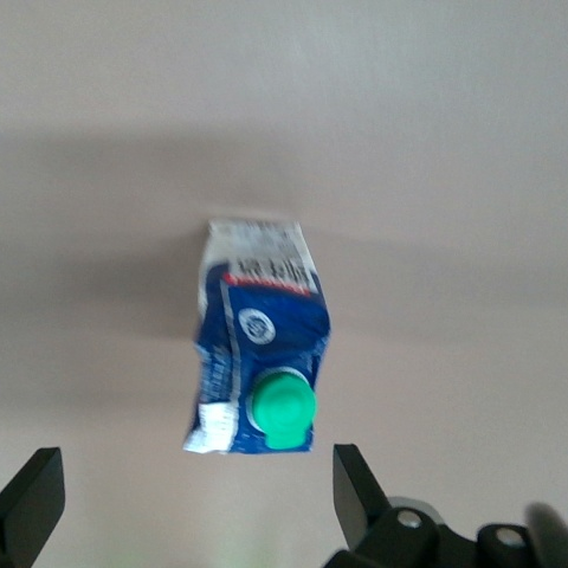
**Does the green cap at (282, 408) lie left or right of the jaws?**
right

**How much reach is still needed along the approach axis to get level with the green cap at (282, 408)? Roughly is fine.**
5 centimetres

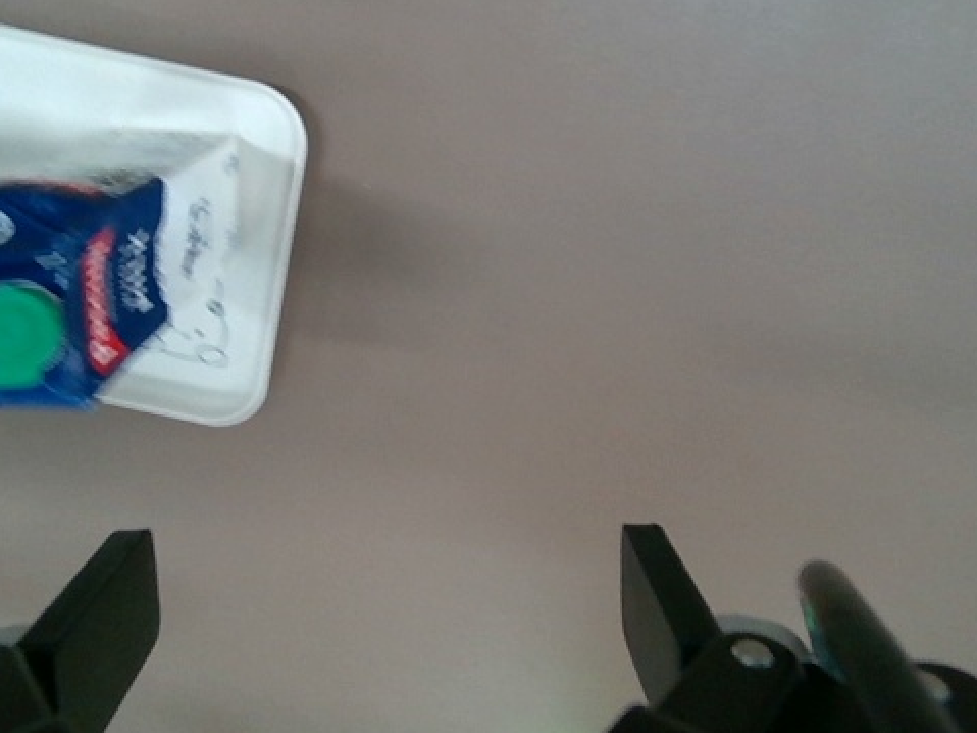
**Does the green cap at (13, 321) lie left or right of the jaws?**
left

**How much reach is still needed along the approach axis to get level with the green cap at (13, 321)? Roughly is fine.**
12 centimetres

